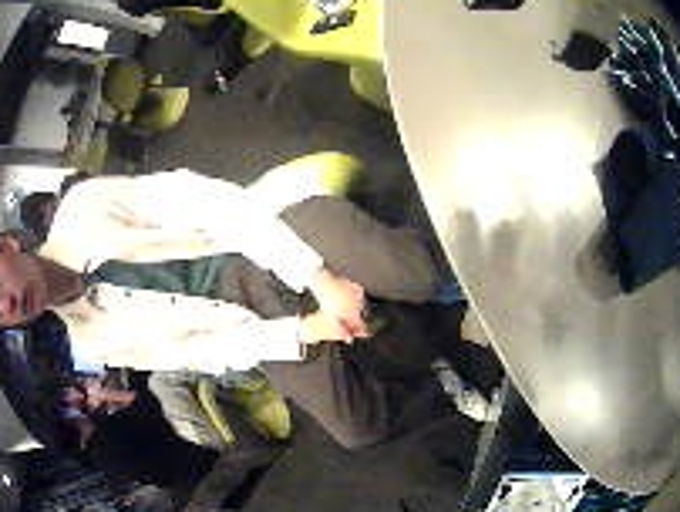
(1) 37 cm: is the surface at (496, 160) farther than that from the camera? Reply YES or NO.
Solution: NO
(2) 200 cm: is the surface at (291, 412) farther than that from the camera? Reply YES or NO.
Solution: NO
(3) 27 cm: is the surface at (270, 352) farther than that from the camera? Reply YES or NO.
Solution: YES
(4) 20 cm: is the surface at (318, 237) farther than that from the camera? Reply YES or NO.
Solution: YES
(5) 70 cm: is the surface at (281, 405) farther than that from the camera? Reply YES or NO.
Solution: YES
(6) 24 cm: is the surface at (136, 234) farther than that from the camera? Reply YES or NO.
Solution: YES
